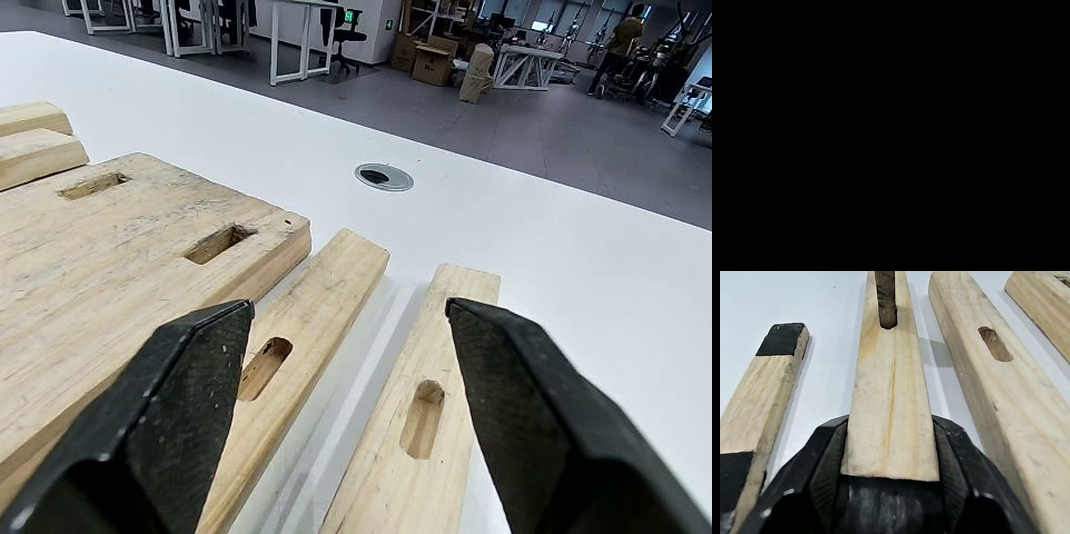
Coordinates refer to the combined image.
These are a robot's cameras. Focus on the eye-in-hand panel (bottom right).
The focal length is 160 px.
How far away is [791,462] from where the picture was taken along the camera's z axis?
2.27 inches

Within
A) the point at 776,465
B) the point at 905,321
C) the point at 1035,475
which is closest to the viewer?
the point at 1035,475

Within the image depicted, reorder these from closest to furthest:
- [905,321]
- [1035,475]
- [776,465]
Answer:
1. [1035,475]
2. [776,465]
3. [905,321]

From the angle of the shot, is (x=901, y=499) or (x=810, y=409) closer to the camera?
(x=901, y=499)

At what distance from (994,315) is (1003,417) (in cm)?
8.4

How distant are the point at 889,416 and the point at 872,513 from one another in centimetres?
4.2

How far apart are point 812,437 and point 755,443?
34 millimetres

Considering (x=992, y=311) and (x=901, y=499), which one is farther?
(x=992, y=311)

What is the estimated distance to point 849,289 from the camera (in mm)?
182

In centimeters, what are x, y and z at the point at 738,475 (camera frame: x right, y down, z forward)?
(-6.6, 2.7, 6.9)

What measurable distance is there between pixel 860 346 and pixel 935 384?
0.056m

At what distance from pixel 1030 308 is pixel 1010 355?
0.096 meters

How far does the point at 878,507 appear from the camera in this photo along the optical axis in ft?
0.220

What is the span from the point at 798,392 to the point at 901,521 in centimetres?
9.8

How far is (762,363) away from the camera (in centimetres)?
10.4

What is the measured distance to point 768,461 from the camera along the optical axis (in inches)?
3.36

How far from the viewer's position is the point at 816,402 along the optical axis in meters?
0.107

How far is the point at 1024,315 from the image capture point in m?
0.157

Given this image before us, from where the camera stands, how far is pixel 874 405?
0.278ft

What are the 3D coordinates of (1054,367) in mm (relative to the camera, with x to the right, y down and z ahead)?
(118, -32, 121)

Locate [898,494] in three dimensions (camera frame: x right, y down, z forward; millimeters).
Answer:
(2, 34, 68)

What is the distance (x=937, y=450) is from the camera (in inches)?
2.95
